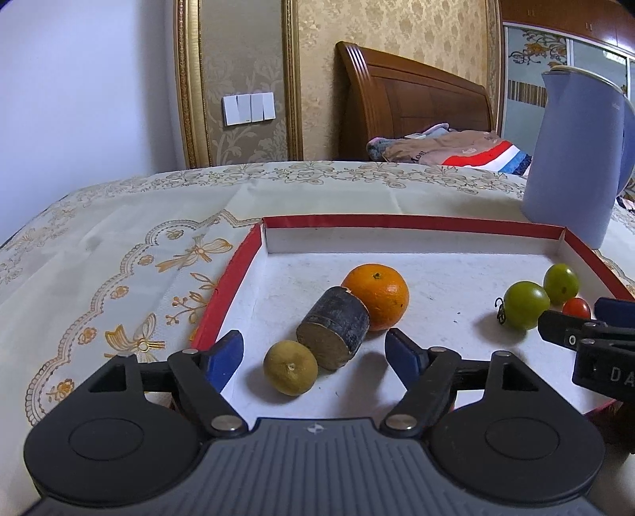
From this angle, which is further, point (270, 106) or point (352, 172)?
point (270, 106)

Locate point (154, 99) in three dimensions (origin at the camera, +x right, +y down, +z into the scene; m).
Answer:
(-0.452, -0.468, 0.659)

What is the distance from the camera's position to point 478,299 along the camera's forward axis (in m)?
0.200

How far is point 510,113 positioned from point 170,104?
3491mm

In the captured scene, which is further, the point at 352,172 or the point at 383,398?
the point at 352,172

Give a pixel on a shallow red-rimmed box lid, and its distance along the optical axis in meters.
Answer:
(234, 274), 0.186 meters

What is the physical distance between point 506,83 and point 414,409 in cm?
379.2

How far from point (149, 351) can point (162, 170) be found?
776 mm

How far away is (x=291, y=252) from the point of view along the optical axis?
25.3 cm

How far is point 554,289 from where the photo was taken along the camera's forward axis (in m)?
0.179

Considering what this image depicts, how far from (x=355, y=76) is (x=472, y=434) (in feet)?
3.823

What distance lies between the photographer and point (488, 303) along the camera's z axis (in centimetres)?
19.5

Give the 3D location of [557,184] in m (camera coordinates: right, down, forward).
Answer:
(0.310, -0.101, 0.275)

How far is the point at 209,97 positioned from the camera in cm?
69.2

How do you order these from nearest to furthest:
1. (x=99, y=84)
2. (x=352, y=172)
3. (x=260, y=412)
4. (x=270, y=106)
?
(x=260, y=412) < (x=352, y=172) < (x=99, y=84) < (x=270, y=106)

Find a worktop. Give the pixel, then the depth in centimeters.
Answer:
[119,246], 28.2 centimeters

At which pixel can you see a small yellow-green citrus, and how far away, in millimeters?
(291, 367), 134 millimeters

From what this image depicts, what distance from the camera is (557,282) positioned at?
0.177 meters

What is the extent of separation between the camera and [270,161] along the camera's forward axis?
0.924 metres

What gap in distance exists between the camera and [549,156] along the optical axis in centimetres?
27.8
